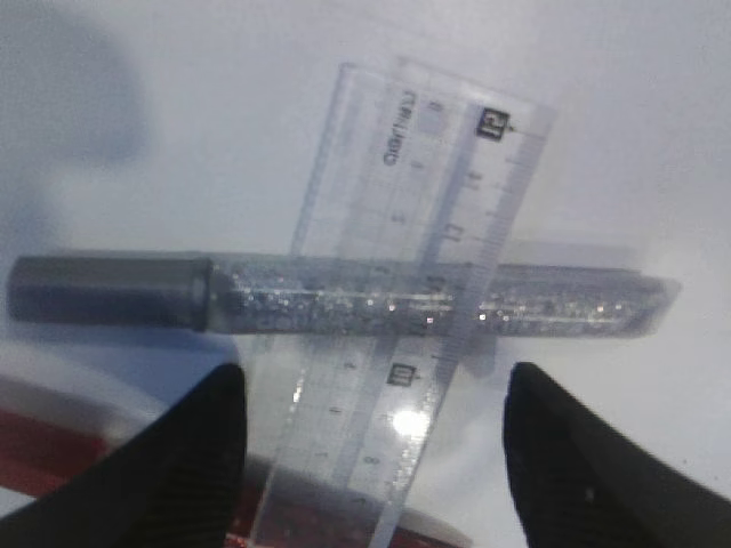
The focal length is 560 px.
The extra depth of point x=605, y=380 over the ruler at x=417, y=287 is 3 centimeters.
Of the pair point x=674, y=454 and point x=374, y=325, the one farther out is point x=674, y=454.
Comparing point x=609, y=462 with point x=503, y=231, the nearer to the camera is point x=609, y=462.
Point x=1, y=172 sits 10 centimeters from the camera.
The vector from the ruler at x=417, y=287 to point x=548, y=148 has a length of 4 centimeters.
